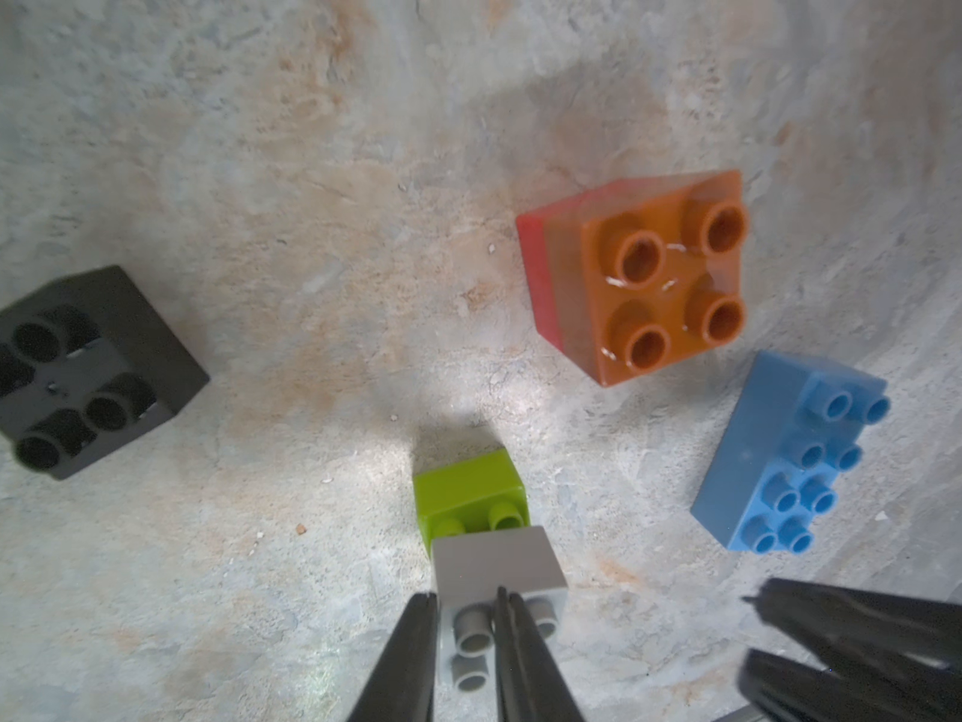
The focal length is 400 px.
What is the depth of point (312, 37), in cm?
8.0
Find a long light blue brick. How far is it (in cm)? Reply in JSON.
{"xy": [781, 455], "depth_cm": 12.6}
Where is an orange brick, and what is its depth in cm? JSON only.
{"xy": [656, 281], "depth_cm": 7.6}
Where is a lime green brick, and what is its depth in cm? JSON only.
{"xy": [469, 494], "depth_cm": 11.3}
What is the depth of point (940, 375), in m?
0.151
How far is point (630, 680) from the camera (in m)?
0.188
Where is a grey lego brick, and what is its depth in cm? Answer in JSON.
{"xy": [494, 563], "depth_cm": 9.8}
